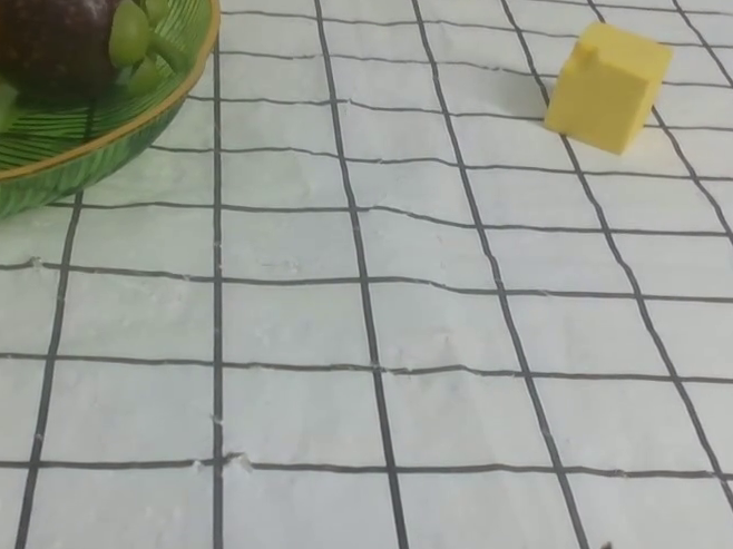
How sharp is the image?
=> The image is a little soft and lacks fine detail, but the main things in it are easy to make out.
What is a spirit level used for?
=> A spirit level is used to check whether a surface is perfectly horizontal or vertical.
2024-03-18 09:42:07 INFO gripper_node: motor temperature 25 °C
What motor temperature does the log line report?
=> The log line reports a motor temperature of 25 °C.
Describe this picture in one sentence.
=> A yellow block sits on a white cloth with a dark grid pattern, and part of a green basket or bowl holding a dark purple item shows at the upper left.
Could a parallel gripper set to 2 centimeters close around the yellow cube at x=607, y=86? Reply YES or NO.
=> NO
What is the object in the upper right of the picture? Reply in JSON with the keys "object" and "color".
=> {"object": "block", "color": "yellow"}
